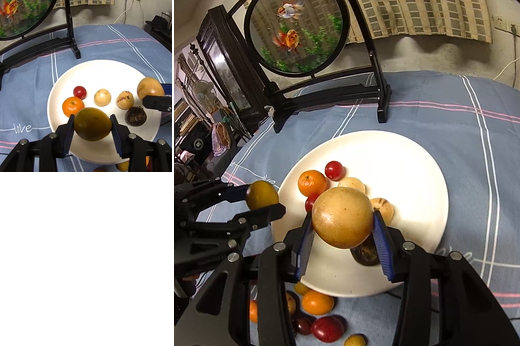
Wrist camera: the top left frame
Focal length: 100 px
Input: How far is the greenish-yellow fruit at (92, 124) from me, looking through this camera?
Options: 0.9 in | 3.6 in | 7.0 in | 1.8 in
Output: 3.6 in
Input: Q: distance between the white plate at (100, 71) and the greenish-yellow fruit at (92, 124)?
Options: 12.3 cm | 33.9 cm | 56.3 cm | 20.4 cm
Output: 20.4 cm
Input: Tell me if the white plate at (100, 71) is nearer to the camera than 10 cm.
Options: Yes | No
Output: No
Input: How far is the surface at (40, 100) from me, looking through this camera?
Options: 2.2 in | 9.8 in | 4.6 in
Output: 9.8 in
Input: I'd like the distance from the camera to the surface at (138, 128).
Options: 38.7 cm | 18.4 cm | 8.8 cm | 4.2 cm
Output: 18.4 cm
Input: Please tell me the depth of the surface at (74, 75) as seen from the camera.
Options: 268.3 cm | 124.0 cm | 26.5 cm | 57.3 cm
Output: 26.5 cm
